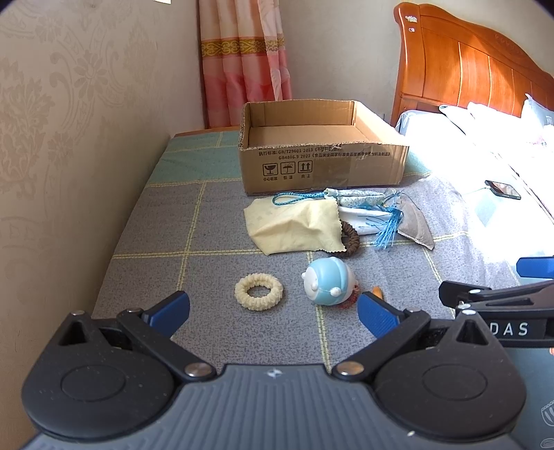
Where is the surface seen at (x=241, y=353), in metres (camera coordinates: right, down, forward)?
(-0.029, 0.109, 0.212)

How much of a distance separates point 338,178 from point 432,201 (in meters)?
0.16

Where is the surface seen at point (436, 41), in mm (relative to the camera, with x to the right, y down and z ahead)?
(815, -957, 831)

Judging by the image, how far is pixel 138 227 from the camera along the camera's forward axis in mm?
335

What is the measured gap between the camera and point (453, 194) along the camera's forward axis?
0.36 metres

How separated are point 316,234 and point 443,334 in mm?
214

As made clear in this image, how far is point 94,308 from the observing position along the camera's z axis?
24.1cm

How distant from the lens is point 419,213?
319 millimetres

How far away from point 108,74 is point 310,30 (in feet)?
3.66

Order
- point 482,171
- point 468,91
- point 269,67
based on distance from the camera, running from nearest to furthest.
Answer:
point 482,171
point 269,67
point 468,91

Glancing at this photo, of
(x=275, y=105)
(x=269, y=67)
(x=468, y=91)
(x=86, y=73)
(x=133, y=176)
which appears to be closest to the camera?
(x=86, y=73)

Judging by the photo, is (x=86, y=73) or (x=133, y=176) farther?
(x=133, y=176)

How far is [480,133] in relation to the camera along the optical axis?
79.1 cm

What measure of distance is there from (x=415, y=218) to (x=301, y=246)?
15.2 cm

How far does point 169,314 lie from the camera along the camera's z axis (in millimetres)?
105

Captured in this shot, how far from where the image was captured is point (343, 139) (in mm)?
483

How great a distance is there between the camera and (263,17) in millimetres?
672

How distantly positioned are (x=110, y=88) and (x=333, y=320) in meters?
0.44

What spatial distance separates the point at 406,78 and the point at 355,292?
120.8cm

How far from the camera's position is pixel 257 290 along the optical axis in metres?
0.26

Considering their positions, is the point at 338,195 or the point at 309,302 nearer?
the point at 309,302

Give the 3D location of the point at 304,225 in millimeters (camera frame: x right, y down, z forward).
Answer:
(34, -7, 284)

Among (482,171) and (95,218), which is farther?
(482,171)
